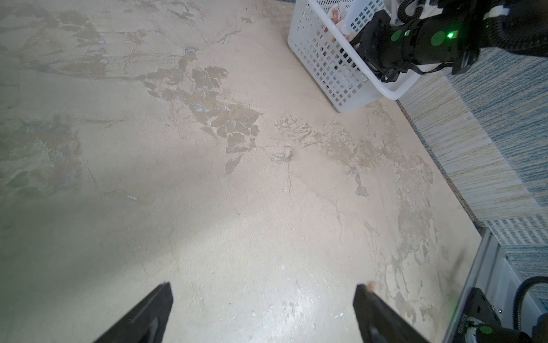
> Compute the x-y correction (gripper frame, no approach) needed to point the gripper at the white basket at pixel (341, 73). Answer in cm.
14.6 centimetres to the right / 7.2 centimetres up.
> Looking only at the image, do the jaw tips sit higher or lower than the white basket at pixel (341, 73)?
Lower.
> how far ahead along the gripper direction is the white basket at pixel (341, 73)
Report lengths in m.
0.314 metres.
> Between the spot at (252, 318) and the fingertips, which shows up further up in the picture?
The fingertips.
